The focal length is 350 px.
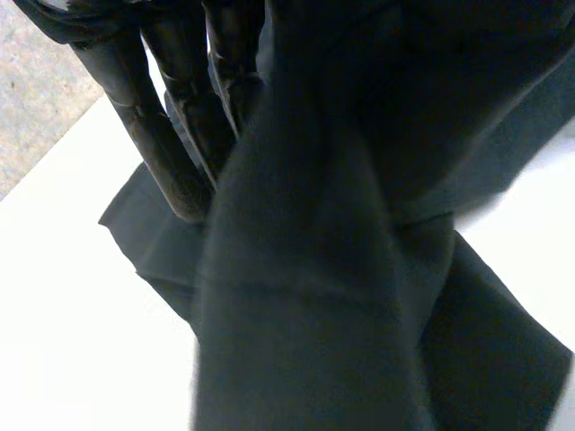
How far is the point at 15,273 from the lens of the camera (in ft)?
1.42

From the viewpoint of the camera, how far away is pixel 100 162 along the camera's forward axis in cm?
50.4

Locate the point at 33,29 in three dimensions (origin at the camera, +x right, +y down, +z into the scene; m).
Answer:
(-0.394, -0.294, 0.542)

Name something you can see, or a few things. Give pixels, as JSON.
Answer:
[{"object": "shorts", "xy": [314, 270]}]

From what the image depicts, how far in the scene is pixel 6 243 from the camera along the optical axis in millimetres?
484

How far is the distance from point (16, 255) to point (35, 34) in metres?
0.35

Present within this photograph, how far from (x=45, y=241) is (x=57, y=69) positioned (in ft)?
1.03

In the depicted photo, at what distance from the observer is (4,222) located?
529 millimetres

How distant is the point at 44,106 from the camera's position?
1.917 ft

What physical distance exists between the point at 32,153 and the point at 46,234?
9.20 inches

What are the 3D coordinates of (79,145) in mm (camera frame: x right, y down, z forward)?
(-334, -118, 559)

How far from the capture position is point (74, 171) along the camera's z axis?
52.0 centimetres

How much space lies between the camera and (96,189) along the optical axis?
47.1 centimetres

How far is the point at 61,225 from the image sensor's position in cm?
45.0
